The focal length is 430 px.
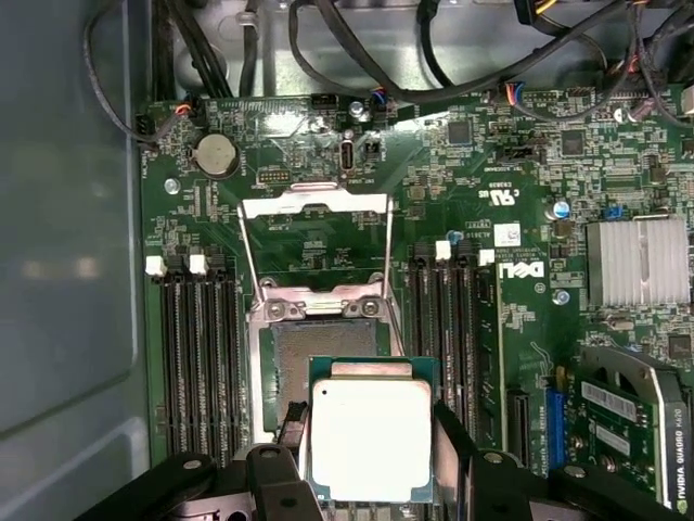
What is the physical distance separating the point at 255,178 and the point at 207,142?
0.03 m

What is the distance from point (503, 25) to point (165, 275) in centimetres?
21.9

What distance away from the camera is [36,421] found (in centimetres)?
14.1

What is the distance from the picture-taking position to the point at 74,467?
0.16 m

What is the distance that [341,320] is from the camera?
21.3 centimetres

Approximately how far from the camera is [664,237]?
0.21m

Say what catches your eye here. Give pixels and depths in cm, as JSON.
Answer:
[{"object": "cpu", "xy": [371, 440], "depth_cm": 14.3}, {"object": "green circuit board", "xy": [521, 272], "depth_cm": 21.8}]

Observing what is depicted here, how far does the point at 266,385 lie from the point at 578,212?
181 mm

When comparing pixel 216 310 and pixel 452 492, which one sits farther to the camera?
pixel 216 310

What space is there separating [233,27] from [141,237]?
0.12 m

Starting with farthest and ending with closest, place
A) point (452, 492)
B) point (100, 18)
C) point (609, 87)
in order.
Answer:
1. point (609, 87)
2. point (100, 18)
3. point (452, 492)

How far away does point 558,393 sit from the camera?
20.9 cm

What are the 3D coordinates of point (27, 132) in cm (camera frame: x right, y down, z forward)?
(-10.4, -4.5, 14.0)

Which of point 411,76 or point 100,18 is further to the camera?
point 411,76

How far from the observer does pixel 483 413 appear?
208mm

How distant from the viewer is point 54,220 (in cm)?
15.3

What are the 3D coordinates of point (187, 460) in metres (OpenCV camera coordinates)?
(-0.038, 0.047, 0.103)

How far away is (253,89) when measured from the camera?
0.23 metres
